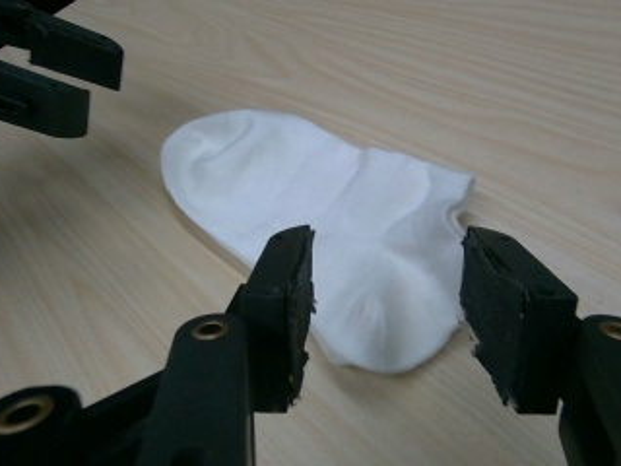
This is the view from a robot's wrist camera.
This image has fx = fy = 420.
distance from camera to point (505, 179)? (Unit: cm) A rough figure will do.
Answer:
19cm or so.
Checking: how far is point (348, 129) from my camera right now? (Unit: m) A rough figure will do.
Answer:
Its depth is about 0.23m.
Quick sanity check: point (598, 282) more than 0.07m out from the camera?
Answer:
Yes
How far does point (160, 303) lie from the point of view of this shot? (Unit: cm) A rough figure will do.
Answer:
Depth: 20cm.
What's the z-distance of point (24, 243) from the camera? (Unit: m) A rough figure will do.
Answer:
About 0.26m from the camera.
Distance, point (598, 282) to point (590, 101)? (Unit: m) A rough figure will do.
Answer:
That's roughly 0.10m.
